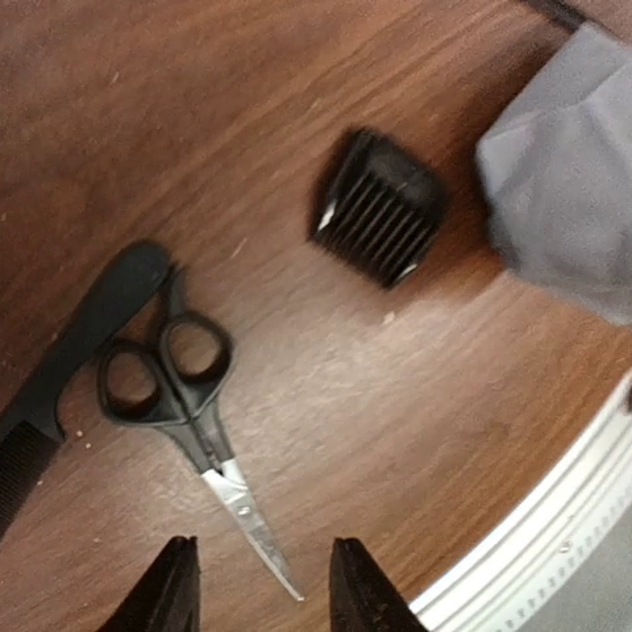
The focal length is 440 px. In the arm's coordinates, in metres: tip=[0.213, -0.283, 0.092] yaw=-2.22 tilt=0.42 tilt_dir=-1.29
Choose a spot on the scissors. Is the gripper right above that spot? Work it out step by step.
Scissors: at (179, 407)
Going straight down, the gripper lands at: (214, 445)
Offset right in the image ≈ -0.013 m
Offset up in the image ≈ 0.017 m
Image right, in the arm's axes = (cos(yaw), sin(yaw)) = (cos(-2.22), sin(-2.22)) = (-0.605, -0.797)
Image up, in the arm's axes = (-sin(yaw), cos(yaw)) = (0.797, -0.605)
Move = offset right * image right + offset up * image up = -0.013 * (-0.605, -0.797) + 0.017 * (0.797, -0.605) = (0.021, 0.000) m
Target = tip + move = (0.213, -0.283) + (0.021, 0.000) = (0.234, -0.283) m
Length of the move = sqrt(0.021^2 + 0.000^2) = 0.021 m
Lined up (within 0.02 m)? 0.021 >= 0.02, so no
